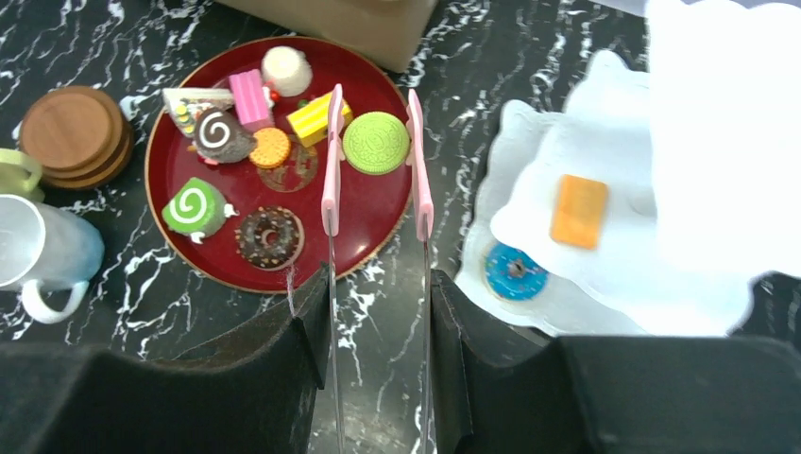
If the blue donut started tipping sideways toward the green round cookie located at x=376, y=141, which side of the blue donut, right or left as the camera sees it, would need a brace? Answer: left
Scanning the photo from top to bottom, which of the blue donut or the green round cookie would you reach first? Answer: the green round cookie
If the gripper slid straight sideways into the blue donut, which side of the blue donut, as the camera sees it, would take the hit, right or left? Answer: left
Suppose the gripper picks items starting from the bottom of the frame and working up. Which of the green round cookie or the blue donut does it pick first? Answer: the blue donut
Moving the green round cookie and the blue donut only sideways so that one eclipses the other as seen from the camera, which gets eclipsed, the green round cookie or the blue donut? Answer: the blue donut
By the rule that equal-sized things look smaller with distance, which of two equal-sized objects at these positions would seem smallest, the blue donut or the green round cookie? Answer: the blue donut
